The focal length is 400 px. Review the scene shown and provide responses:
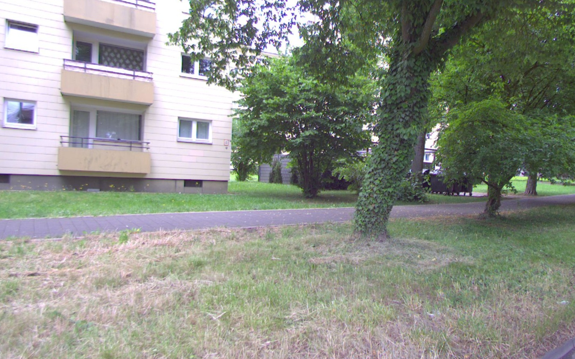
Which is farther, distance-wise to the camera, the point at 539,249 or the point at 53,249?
the point at 539,249

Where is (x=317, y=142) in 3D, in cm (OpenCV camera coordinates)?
(113, -132, 1478)

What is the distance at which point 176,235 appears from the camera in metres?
7.23

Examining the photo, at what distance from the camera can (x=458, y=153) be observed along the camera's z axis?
900 centimetres

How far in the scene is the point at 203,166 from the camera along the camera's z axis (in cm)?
1774

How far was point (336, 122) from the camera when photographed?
1491 centimetres

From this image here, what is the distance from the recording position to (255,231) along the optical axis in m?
8.04

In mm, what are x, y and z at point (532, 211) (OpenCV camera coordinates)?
(8279, 1047, 13102)

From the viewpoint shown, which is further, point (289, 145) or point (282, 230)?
point (289, 145)

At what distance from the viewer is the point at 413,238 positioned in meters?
7.24

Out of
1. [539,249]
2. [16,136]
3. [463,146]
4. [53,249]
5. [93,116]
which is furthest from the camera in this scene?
[93,116]

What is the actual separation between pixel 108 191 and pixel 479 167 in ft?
41.6

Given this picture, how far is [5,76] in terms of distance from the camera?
14.7m

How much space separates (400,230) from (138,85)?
1183 cm

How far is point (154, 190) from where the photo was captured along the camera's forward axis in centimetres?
1683

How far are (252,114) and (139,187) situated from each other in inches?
212

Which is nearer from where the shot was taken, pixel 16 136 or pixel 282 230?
pixel 282 230

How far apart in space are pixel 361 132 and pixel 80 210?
23.6ft

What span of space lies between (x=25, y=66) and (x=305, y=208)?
1125 cm

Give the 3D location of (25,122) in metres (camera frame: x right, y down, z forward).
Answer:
(-10.70, -2.24, 17.28)

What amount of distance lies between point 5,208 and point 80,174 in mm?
6480

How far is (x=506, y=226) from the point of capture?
8.79 m

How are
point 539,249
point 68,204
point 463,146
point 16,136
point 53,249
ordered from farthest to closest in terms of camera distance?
point 16,136, point 68,204, point 463,146, point 539,249, point 53,249
